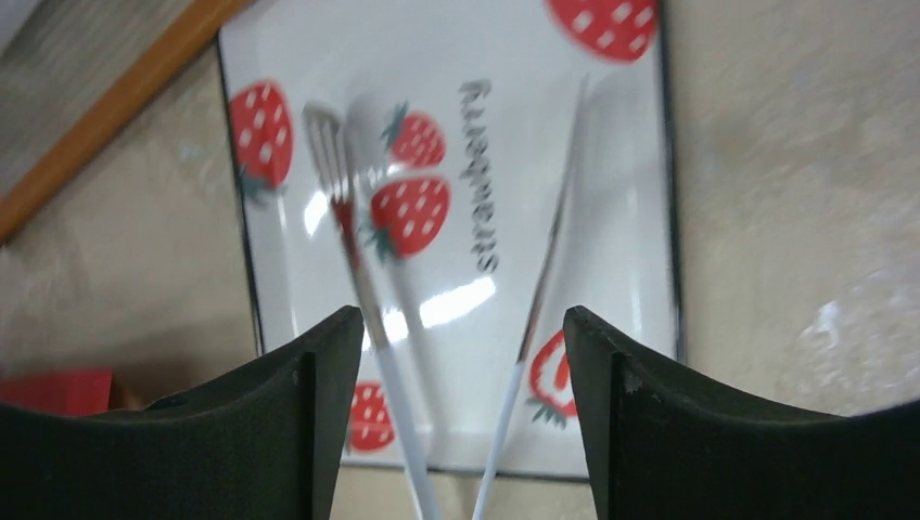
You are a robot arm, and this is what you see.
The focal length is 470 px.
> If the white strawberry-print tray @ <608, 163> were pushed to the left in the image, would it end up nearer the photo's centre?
Yes
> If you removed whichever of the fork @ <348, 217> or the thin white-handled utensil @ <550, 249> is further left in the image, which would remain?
The thin white-handled utensil
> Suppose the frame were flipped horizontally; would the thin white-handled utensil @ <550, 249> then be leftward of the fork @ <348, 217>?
Yes
